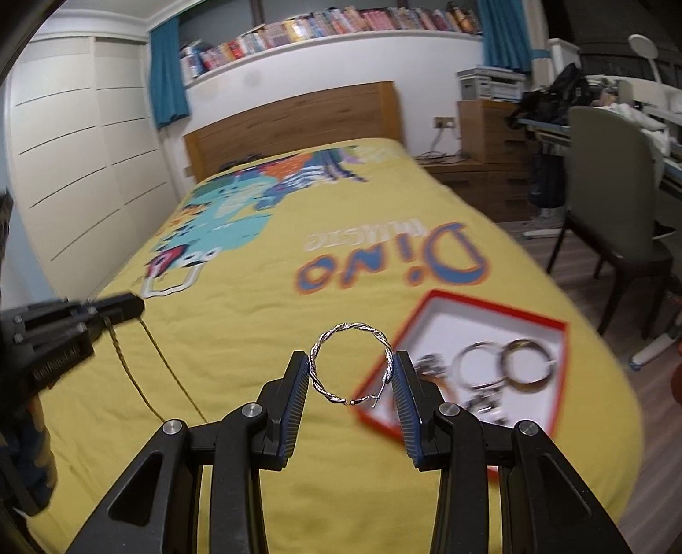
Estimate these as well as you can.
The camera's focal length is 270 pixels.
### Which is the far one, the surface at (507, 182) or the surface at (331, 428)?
Farther: the surface at (507, 182)

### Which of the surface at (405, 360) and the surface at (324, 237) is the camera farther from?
The surface at (324, 237) is further away.

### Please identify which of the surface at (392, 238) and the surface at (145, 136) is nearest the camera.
The surface at (392, 238) is nearer the lens.

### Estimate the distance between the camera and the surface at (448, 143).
Close to 170.6 centimeters.

